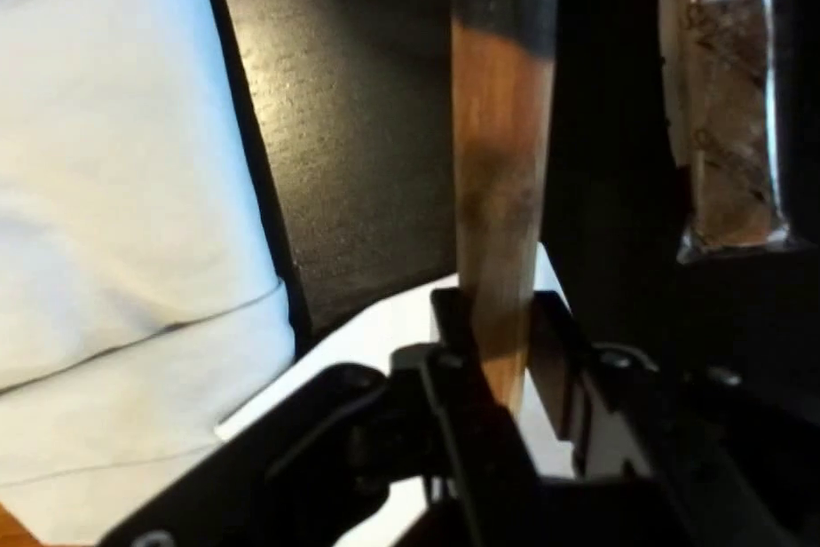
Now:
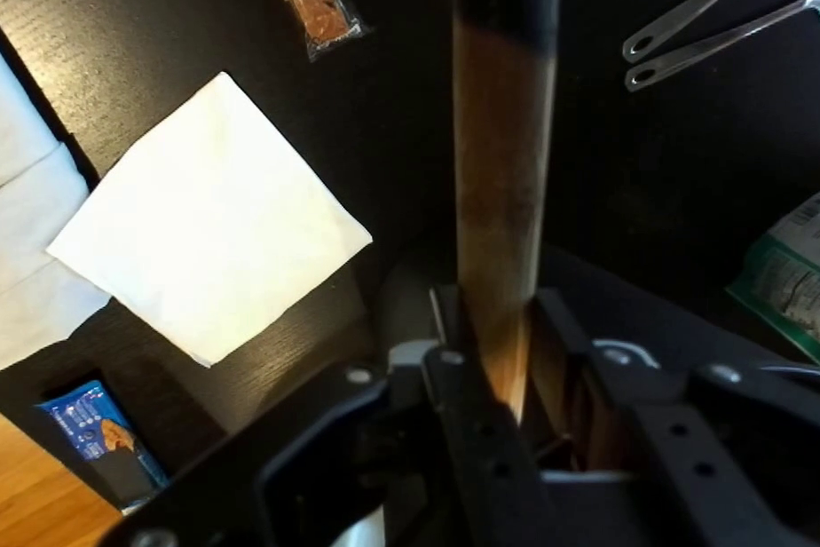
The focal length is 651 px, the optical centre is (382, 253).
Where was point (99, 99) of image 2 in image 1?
[350, 235]
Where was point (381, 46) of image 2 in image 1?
[794, 265]
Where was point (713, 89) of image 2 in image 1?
out of view
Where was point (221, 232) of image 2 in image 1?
hidden
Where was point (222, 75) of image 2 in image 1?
[534, 245]
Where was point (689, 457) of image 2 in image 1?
on the gripper
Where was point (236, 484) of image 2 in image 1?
on the gripper
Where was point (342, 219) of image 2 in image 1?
hidden
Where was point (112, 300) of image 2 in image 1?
hidden
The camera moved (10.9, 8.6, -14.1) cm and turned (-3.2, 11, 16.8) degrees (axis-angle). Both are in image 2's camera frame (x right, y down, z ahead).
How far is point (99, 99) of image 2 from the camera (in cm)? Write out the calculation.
Same point in image 1: (350, 235)
Lens distortion: small
Without the rotation = (350, 235) rotated by (3.2, -11, -16.8) degrees = (214, 227)
Shift in y = 227 - 99 = 128 px
Pixels from centre = 227 - 253 = -26 px
Depth = (focal length * move down - pixels from centre * move ahead) / shift = (651 * 8.6 - (-26) * (-14.1)) / 128 = (5598.6 - 366.6) / 128 = 5232 / 128 = 40.9 cm
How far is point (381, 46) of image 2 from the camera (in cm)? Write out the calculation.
Same point in image 1: (794, 265)
Lens distortion: small
Without the rotation = (794, 265) rotated by (3.2, -11, -16.8) degrees = (622, 138)
Shift in x = 622 - 381 = 241 px
Pixels from centre = 622 - 382 = 240 px
Depth = (focal length * move right - pixels from centre * move ahead) / shift = (651 * 10.9 - 240 * (-14.1)) / 241 = (7095.9 - (-3384)) / 241 = 10479.9 / 241 = 43.5 cm
